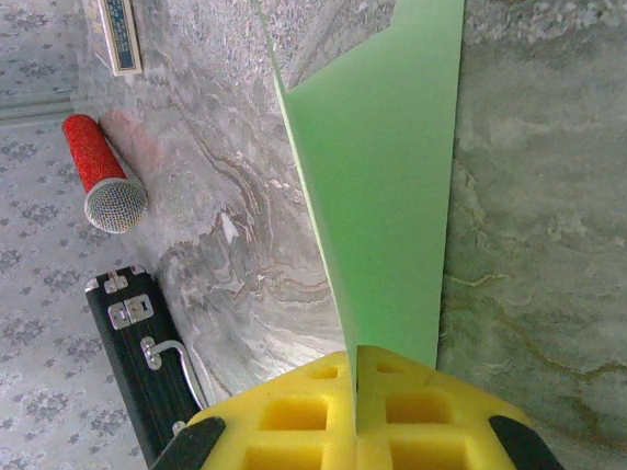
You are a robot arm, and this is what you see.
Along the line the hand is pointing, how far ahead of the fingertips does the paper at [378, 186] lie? Still 3.6 centimeters.
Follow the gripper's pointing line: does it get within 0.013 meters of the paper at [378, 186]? No.
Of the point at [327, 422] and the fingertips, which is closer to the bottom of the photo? The point at [327, 422] is nearer the bottom of the photo than the fingertips.
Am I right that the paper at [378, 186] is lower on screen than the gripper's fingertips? No.
